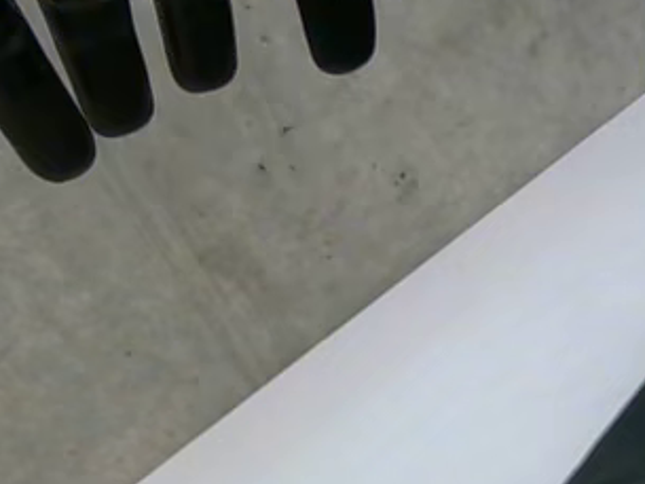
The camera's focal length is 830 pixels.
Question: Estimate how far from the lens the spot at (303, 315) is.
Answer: Roughly 720 mm from the viewpoint.

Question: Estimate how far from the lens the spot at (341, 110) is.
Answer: Roughly 749 mm from the viewpoint.

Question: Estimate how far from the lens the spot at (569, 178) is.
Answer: Roughly 753 mm from the viewpoint.

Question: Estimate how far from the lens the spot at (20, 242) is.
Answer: Roughly 629 mm from the viewpoint.

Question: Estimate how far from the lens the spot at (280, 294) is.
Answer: Roughly 713 mm from the viewpoint.

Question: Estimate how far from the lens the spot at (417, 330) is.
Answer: Roughly 604 mm from the viewpoint.

